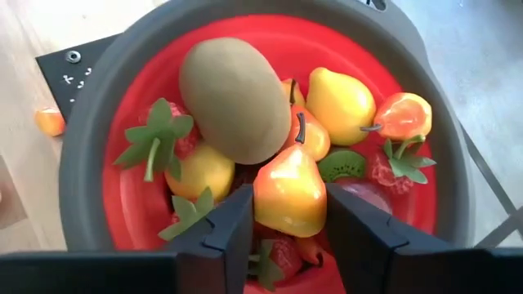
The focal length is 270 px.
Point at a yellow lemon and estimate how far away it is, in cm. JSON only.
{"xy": [341, 104], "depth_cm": 15.4}
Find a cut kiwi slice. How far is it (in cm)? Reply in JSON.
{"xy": [341, 164], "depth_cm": 16.4}
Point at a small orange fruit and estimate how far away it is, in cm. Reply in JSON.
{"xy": [405, 116], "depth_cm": 15.0}
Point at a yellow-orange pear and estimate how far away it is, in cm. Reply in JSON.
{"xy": [288, 189], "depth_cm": 9.1}
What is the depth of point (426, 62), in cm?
15.5
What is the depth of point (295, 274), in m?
0.150
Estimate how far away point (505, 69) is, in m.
1.657
